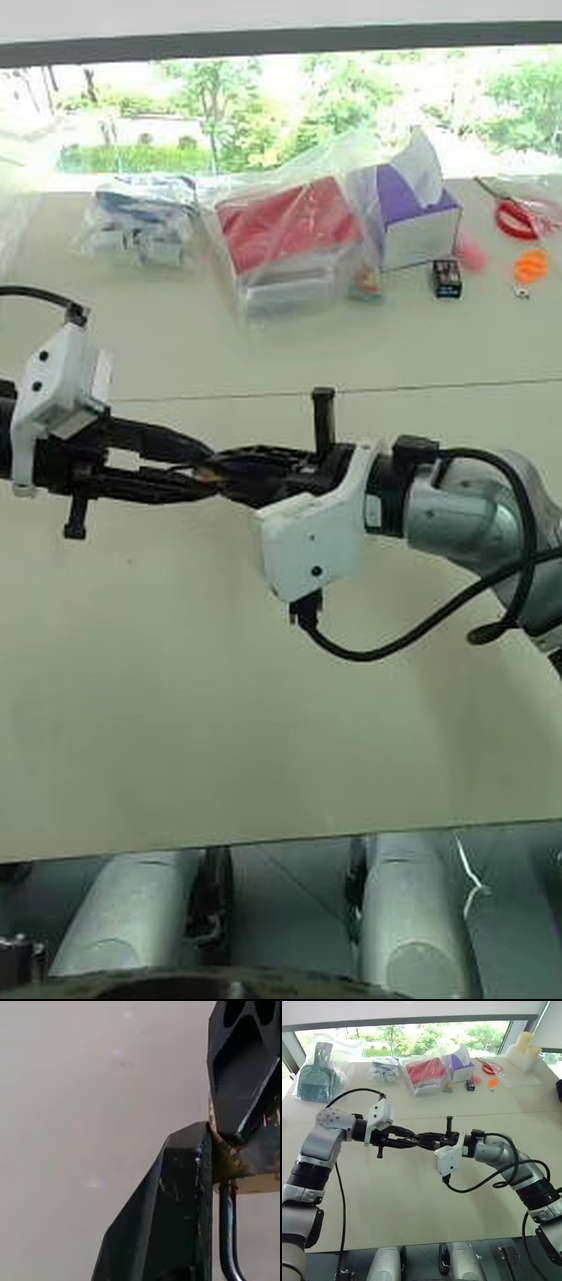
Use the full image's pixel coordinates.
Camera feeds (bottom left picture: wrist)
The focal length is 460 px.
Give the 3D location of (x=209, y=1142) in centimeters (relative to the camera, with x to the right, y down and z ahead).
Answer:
(1.4, 0.0, 8.9)

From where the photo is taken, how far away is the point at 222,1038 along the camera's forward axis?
0.324ft

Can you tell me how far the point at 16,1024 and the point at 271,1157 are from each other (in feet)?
0.835

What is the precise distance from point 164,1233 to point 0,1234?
0.559 feet

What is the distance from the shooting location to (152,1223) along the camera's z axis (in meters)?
0.067

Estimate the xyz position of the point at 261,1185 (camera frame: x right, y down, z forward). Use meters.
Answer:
(0.025, 0.009, 0.093)

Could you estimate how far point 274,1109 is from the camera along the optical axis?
0.307ft

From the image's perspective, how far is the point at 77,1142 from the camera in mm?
241

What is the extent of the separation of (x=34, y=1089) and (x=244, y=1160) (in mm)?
199

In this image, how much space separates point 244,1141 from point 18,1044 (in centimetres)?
23.4

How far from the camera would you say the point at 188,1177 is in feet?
0.242

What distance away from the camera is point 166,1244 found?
0.211 feet

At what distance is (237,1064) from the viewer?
0.096 metres

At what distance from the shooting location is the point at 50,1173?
0.765 ft

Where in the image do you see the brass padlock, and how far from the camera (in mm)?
[270,1149], 88 mm
